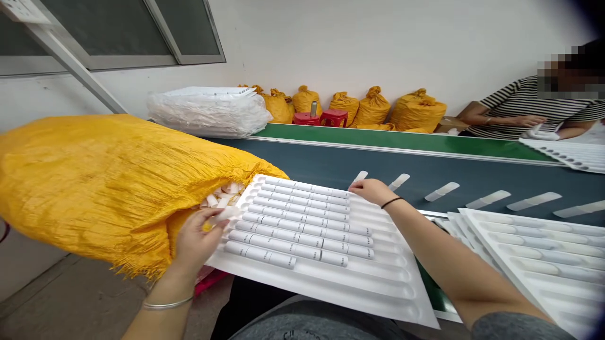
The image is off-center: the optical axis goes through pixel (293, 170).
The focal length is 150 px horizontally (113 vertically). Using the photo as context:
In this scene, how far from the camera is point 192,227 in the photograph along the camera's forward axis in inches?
9.80

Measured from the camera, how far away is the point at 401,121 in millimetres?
1967

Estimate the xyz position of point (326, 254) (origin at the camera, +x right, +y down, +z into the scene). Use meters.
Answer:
(0.069, 0.230, 0.308)

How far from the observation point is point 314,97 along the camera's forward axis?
200.4cm

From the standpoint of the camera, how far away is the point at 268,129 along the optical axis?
3.117 ft

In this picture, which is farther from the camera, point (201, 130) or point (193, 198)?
point (201, 130)

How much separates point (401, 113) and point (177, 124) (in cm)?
249.4

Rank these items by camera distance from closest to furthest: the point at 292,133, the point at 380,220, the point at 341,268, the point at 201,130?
1. the point at 341,268
2. the point at 380,220
3. the point at 201,130
4. the point at 292,133

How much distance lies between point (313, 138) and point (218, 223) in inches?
31.75

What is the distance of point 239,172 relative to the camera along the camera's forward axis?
17.81 inches

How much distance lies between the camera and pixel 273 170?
51.2cm

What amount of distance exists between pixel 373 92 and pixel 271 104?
52.28 inches

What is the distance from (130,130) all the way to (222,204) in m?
0.501

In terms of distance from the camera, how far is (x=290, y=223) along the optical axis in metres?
0.364

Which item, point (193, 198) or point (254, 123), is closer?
point (193, 198)

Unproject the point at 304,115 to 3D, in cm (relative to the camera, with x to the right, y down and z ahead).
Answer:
(13.2, -85.2, 171.7)

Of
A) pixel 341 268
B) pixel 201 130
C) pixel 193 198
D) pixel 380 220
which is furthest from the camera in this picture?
pixel 201 130

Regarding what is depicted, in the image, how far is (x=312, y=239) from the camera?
33.3 centimetres

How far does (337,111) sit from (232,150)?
184.2 centimetres

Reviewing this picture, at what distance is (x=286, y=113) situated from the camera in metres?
1.960

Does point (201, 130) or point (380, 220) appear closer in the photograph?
point (380, 220)

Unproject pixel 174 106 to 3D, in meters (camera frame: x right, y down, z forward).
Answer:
(-0.527, -0.382, 0.658)

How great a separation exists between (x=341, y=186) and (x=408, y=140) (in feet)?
2.678
